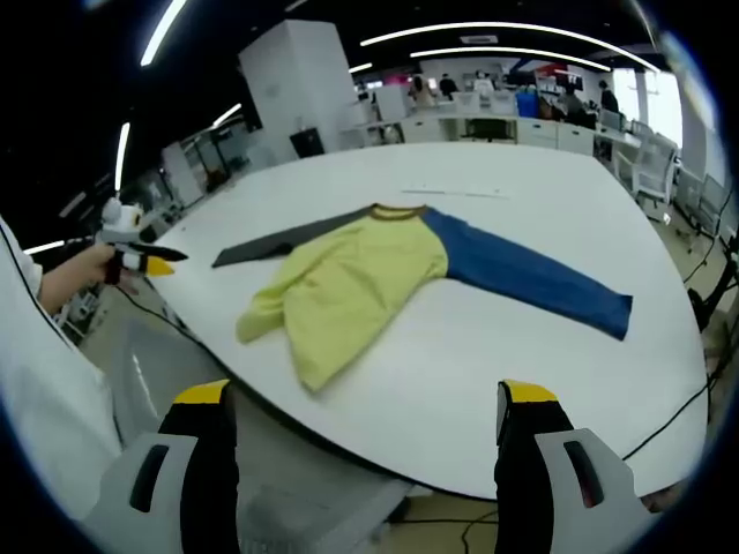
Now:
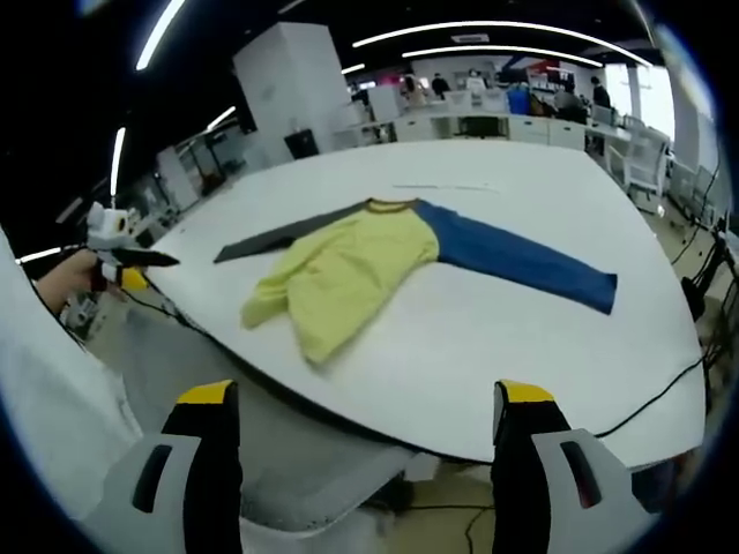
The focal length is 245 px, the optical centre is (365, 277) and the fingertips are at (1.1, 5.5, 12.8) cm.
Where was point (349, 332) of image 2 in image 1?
[348, 358]
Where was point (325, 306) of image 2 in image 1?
[323, 325]
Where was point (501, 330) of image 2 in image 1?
[512, 358]
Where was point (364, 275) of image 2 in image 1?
[366, 291]
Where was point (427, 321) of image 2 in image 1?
[433, 346]
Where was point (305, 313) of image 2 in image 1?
[302, 331]
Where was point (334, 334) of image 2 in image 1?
[332, 359]
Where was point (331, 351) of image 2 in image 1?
[328, 378]
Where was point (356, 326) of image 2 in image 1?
[355, 350]
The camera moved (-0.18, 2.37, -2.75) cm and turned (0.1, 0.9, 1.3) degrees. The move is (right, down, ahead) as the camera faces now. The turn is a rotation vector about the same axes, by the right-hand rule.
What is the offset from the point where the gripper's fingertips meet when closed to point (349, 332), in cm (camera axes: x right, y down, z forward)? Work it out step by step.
In image 1: (348, 358)
Lens distortion: small
Corrected for the turn = (348, 358) rotated by (-0.1, -0.9, -1.3) degrees = (346, 359)
Disparity in y = 359 - 332 = 27 px
Pixels from centre = 359 - 277 = 82 px
Depth = (focal length * move down - pixels from centre * move ahead) / disparity = (245 * 2.37 - 82 * (-2.75)) / 27 = (580.65 - (-225.5)) / 27 = 806.15 / 27 = 29.9 cm
Right of the camera: about -2.0 cm
Down from the camera: about 6.9 cm
From the fingertips = (right, down, depth) - fingertips = (-2.0, 6.9, 29.9) - (1.1, 5.5, 12.8) = (-3.1, 1.4, 17.1) cm
If I closed now, would that point be between the fingertips? no
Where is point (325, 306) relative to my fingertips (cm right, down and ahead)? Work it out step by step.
In image 1: (323, 325)
Lens distortion: small
Corrected for the turn = (323, 325) rotated by (-0.1, -0.9, -1.3) degrees = (320, 327)
Disparity in y = 327 - 306 = 21 px
Pixels from centre = 327 - 277 = 50 px
Depth = (focal length * move down - pixels from centre * move ahead) / disparity = (245 * 2.37 - 50 * (-2.75)) / 21 = (580.65 - (-137.5)) / 21 = 718.15 / 21 = 34.2 cm
Right of the camera = (x - centre x) * depth / focal length = (325 - 365) * 34.2 / 245 = -5.6 cm
Down from the camera = (y - centre y) * depth / focal length = (306 - 277) * 34.2 / 245 = 4.0 cm
From the fingertips = (right, down, depth) - fingertips = (-5.6, 4.0, 34.2) - (1.1, 5.5, 12.8) = (-6.7, -1.5, 21.4) cm
If I closed now, would that point be between the fingertips? no
